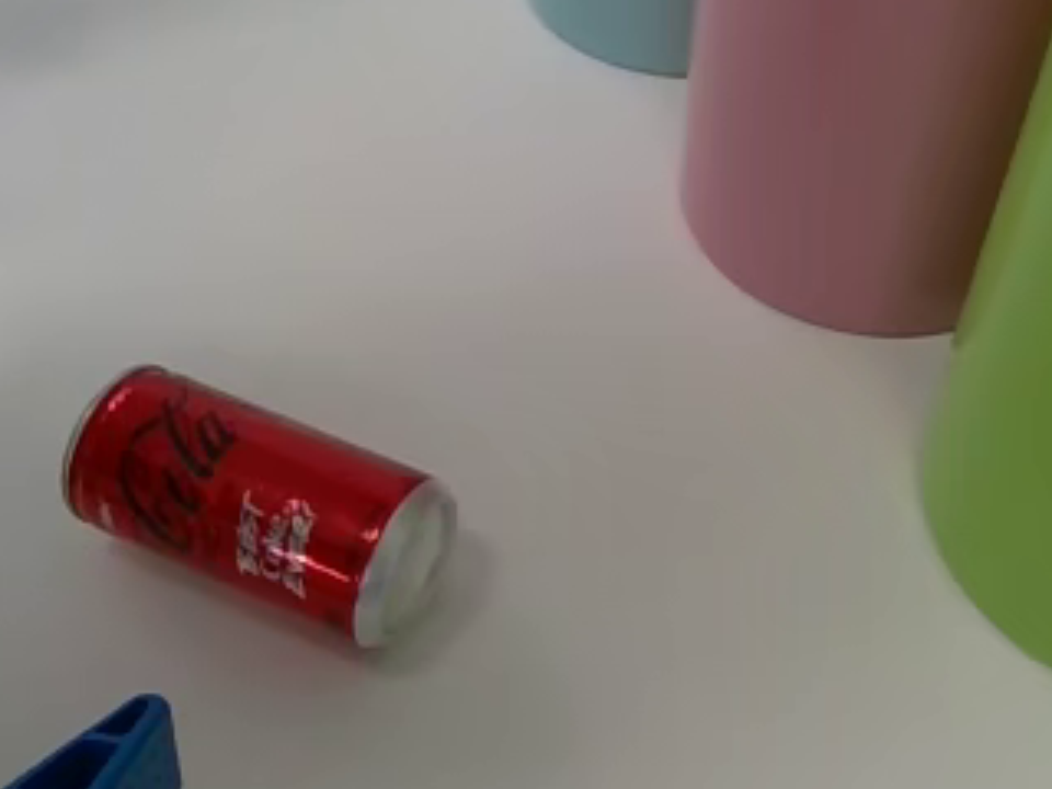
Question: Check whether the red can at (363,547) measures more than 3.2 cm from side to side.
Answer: Yes.

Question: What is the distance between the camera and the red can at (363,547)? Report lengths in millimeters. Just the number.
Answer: 348

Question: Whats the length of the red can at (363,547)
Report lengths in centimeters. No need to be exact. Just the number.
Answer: 11

